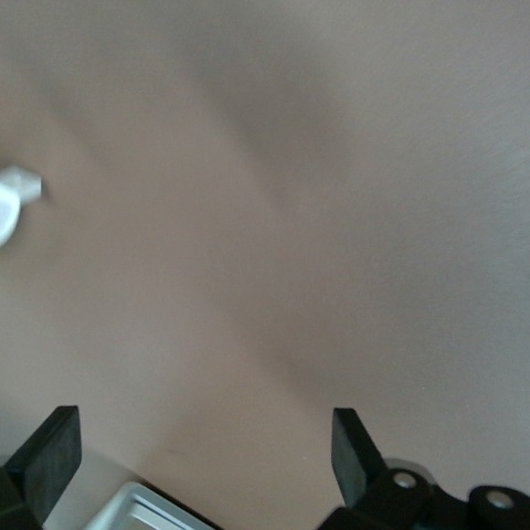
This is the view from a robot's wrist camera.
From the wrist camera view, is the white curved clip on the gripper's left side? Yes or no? yes
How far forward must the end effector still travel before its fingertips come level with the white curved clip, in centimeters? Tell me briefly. That'd be 10.8 cm.
